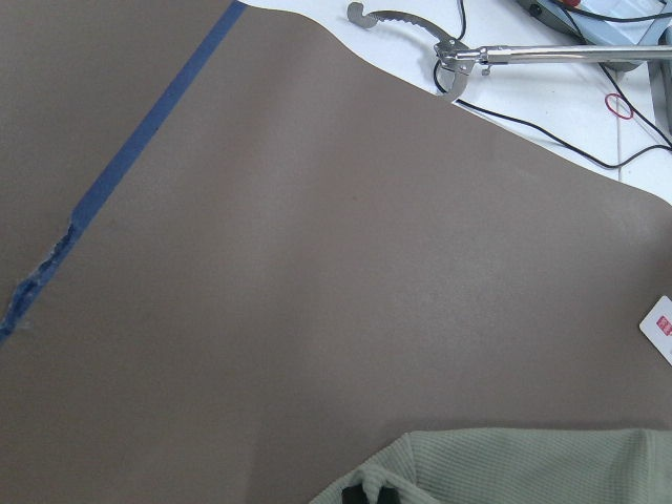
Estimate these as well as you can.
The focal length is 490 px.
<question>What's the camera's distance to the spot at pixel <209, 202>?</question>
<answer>25.9 cm</answer>
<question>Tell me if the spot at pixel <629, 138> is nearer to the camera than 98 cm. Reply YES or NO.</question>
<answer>YES</answer>
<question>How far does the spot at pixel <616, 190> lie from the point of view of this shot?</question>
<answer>36.5 cm</answer>
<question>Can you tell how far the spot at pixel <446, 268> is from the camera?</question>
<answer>28.6 cm</answer>
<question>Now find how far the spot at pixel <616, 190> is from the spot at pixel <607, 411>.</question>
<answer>17.4 cm</answer>
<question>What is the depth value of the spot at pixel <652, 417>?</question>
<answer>28.1 cm</answer>
